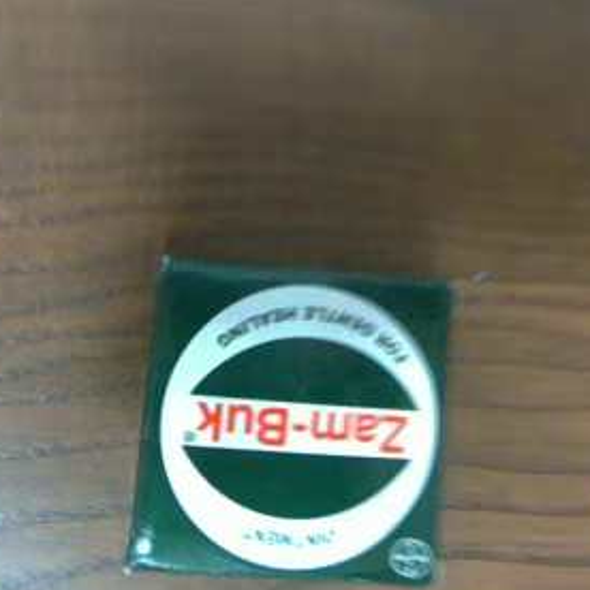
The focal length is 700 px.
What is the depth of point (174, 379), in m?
0.136
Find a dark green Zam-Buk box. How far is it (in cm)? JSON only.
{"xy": [291, 413], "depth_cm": 13.8}
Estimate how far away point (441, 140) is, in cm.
17.5
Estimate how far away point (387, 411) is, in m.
0.141
